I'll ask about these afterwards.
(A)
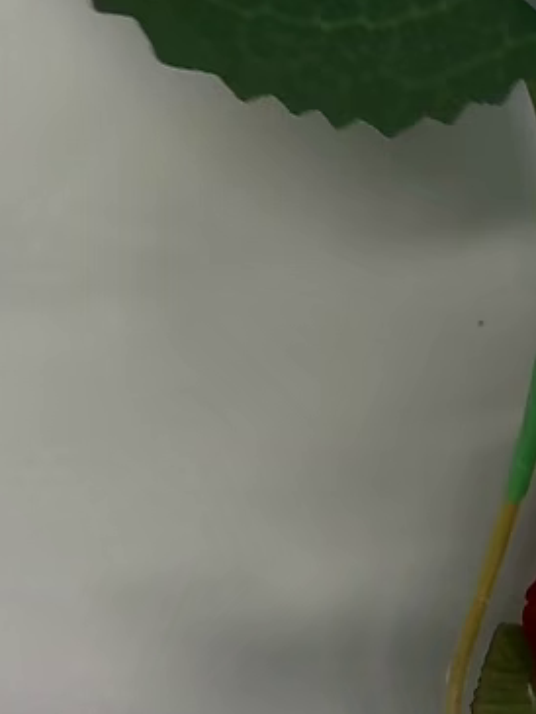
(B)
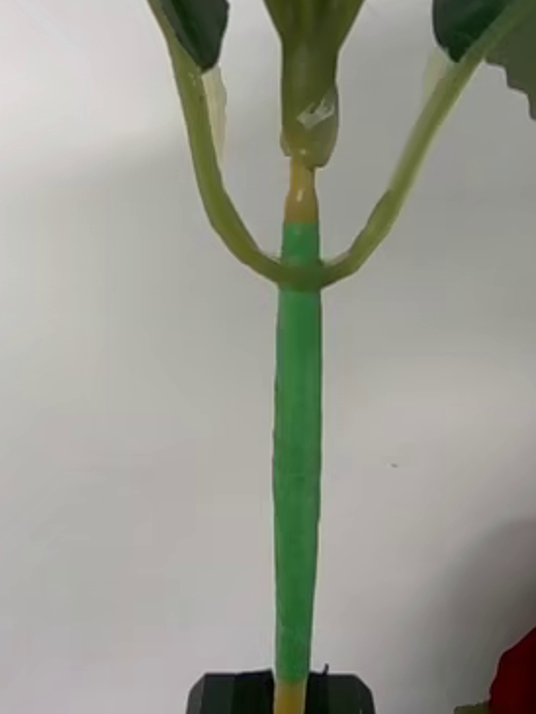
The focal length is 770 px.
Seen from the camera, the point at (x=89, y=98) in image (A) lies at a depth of 144 millimeters.
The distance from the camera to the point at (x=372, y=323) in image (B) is 210 millimeters.
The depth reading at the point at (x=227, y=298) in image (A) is 154 millimeters.
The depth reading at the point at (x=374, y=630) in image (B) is 220 millimeters.
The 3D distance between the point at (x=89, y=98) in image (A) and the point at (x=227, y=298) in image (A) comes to 47 millimeters.
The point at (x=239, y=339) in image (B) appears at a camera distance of 211 millimeters.
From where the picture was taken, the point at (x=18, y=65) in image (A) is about 143 millimeters away.
